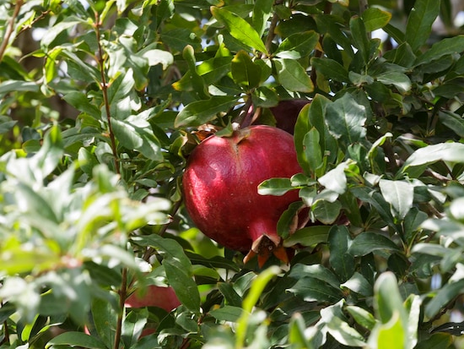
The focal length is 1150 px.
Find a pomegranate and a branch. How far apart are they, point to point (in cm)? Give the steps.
Pomegranate: pixel (237, 189), depth ≈ 80.7 cm
Branch: pixel (105, 90), depth ≈ 79.4 cm
Gap across the image ≈ 11.4 cm
Depth gap = 80.7 - 79.4 = 1.3 cm
Total distance = √(gap across the image² + depth gap²) = √(11.4² + 1.3²) = 11.5 cm
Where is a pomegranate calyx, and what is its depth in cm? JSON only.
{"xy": [267, 249], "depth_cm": 84.3}
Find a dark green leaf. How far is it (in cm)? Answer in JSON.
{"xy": [449, 47], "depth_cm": 88.0}
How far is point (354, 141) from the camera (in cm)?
78.1
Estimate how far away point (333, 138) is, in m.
0.807
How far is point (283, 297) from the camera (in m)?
0.850
